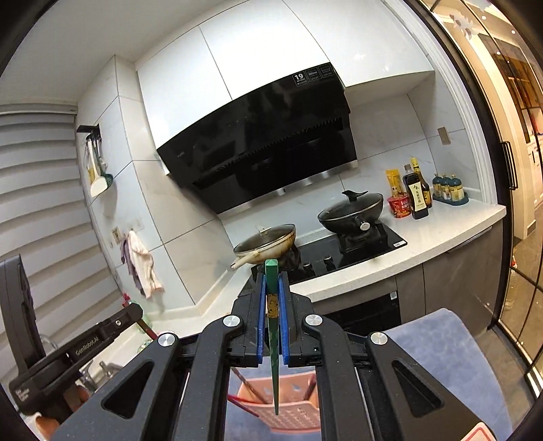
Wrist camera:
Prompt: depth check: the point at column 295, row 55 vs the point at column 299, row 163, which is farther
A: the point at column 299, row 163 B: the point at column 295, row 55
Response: A

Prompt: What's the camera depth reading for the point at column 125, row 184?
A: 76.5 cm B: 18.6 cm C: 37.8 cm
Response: A

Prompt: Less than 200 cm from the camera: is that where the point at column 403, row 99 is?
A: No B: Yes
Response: B

